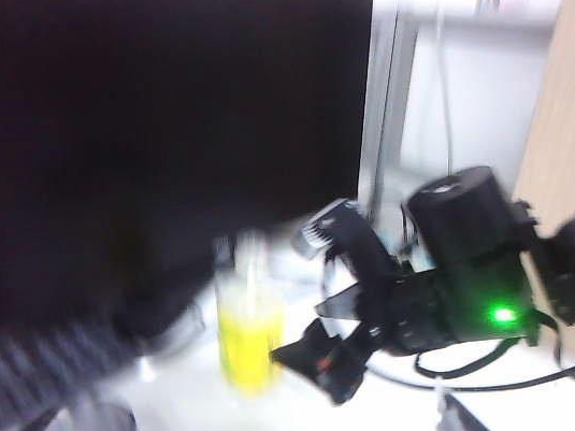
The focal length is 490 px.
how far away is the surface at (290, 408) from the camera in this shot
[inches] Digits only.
19.9
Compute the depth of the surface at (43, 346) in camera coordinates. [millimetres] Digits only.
541
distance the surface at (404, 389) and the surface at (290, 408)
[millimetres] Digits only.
131
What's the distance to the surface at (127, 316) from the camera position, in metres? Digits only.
0.582
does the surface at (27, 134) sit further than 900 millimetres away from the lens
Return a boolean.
false
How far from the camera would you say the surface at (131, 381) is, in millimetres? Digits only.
533
